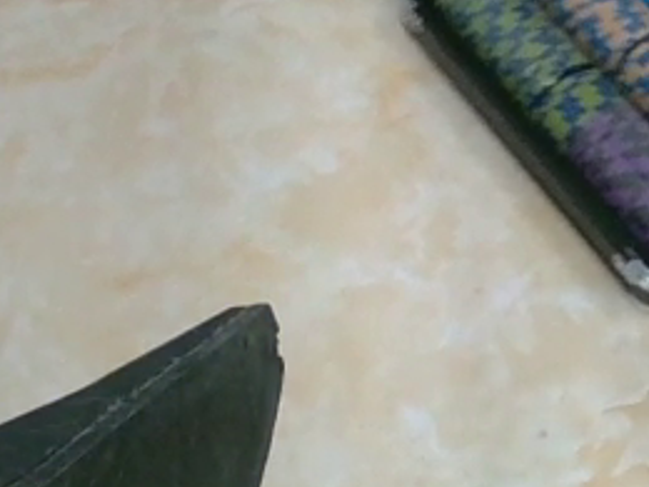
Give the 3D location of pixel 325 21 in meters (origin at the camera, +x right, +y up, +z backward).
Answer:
(0.002, 0.116, -0.575)

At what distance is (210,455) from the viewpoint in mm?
132

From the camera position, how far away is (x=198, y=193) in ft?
1.75

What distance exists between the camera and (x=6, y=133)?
0.57 meters

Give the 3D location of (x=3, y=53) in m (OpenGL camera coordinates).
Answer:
(-0.157, 0.097, -0.594)

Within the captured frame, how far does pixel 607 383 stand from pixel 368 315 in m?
0.11

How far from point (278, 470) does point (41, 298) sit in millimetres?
138

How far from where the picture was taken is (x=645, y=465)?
0.43m

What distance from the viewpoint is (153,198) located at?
1.759 ft

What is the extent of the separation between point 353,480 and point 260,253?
11.6 centimetres

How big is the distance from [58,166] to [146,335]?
0.10m

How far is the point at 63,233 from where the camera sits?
53.3 centimetres

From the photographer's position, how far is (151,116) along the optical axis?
56.0cm

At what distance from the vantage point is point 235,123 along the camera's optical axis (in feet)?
1.81

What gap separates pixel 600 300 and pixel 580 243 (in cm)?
3.1

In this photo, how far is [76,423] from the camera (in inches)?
4.30

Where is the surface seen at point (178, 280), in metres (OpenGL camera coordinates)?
(-0.062, -0.016, -0.511)
